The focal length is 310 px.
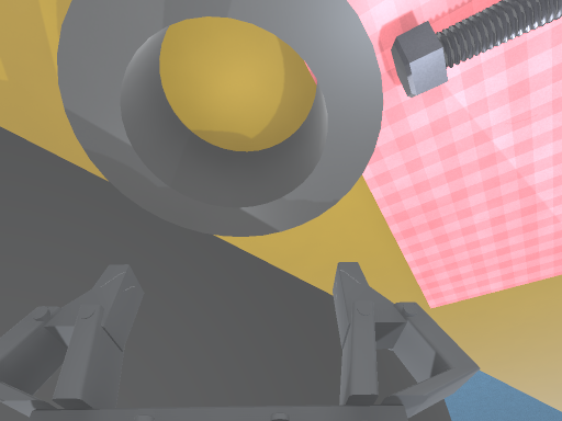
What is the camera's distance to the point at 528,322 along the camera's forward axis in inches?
12.39

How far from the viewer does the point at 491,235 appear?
0.741 feet

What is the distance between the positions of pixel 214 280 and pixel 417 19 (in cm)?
45.7

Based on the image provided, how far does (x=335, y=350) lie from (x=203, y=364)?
28.6 cm

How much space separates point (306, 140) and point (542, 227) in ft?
0.62

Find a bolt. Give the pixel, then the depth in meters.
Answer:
[464, 41], 0.123 meters

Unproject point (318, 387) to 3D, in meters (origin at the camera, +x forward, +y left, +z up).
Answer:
(0.525, -0.063, -0.297)

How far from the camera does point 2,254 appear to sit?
34.3 centimetres

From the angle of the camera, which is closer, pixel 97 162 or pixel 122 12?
pixel 122 12

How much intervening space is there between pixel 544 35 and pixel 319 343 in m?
0.56

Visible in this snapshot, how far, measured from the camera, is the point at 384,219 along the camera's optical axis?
21.8 cm

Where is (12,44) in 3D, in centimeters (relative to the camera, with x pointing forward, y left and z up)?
(14.3, 12.3, 7.6)

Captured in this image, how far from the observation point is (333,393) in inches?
21.18

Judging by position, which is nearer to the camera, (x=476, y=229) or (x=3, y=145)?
(x=476, y=229)

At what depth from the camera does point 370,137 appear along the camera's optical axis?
119 millimetres

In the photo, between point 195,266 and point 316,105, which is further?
point 195,266

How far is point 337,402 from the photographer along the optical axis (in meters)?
0.53

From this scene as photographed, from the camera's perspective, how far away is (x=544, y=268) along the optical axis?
25.2 centimetres
